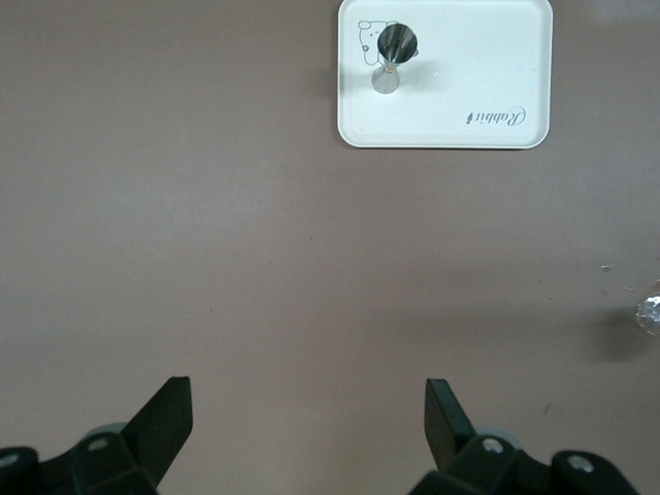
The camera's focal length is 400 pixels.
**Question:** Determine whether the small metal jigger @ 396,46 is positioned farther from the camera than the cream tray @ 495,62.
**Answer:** No.

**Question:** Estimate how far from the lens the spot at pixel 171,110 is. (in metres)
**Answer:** 0.587 metres.

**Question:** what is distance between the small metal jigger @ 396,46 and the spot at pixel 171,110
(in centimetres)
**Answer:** 33.7 centimetres.

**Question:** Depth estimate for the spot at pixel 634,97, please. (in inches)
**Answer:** 23.0 inches.

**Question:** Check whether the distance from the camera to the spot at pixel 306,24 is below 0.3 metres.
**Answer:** No.

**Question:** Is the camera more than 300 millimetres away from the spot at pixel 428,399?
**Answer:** No.

